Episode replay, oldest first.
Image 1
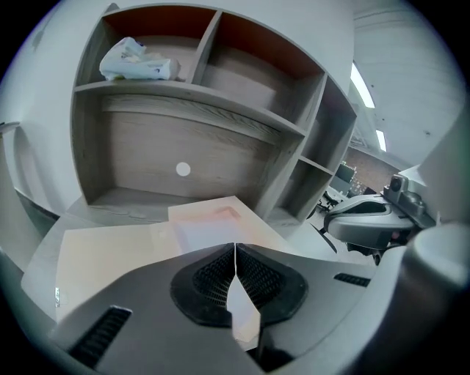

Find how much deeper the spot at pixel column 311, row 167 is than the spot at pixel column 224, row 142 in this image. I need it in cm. About 12.8 cm
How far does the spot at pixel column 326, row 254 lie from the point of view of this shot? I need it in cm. About 34.9 cm
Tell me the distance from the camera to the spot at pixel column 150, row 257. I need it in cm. About 18.3 cm
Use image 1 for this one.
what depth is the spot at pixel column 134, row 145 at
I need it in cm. About 26.9 cm
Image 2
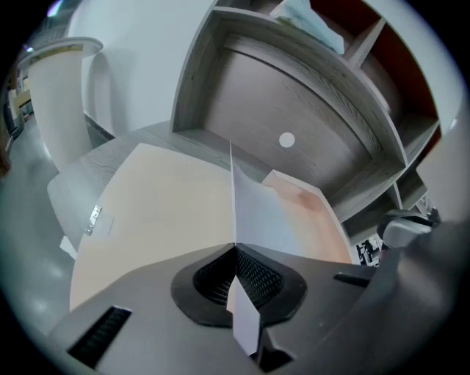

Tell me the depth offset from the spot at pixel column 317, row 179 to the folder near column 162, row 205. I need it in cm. About -22.6 cm
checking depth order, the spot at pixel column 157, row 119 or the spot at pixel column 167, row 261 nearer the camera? The spot at pixel column 167, row 261
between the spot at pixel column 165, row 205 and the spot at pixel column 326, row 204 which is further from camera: The spot at pixel column 326, row 204
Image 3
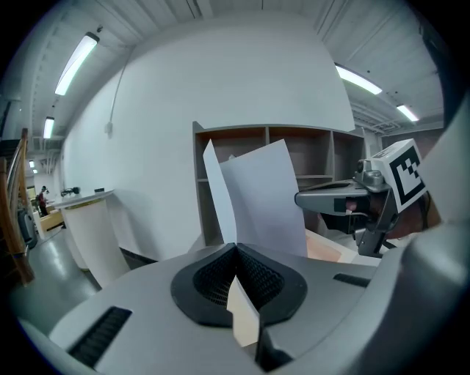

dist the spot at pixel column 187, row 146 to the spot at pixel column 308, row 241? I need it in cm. About 82.9 cm
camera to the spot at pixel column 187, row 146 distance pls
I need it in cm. About 58.6 cm
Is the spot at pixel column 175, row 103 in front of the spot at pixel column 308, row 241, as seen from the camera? No
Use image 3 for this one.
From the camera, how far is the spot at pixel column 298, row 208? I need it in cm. About 16.7 cm
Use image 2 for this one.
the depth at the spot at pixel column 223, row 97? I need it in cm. About 28.7 cm
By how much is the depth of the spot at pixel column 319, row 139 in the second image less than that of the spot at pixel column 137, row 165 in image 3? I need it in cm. 36.1 cm
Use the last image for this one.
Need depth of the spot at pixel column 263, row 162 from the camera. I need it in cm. About 17.0 cm
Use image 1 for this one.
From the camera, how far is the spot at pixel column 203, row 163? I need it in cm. About 36.6 cm
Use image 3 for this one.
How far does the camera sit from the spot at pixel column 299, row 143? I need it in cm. About 51.3 cm
